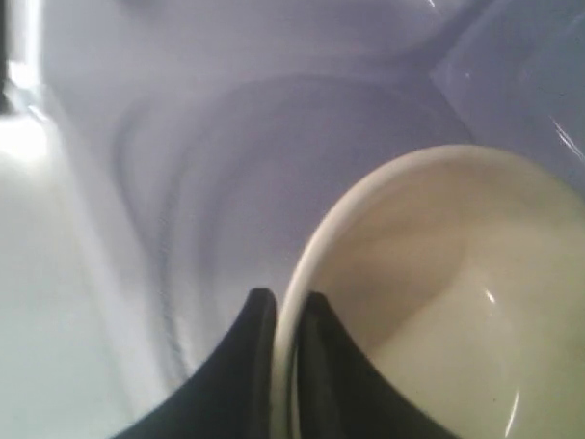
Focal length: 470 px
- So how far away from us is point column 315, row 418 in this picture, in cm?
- approx. 7.2cm
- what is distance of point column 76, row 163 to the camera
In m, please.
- approx. 0.220m
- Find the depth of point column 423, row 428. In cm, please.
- approx. 6.7cm
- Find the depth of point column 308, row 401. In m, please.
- approx. 0.081m
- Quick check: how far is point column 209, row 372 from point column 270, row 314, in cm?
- approx. 2.5cm
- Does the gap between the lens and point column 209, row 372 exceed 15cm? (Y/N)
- N
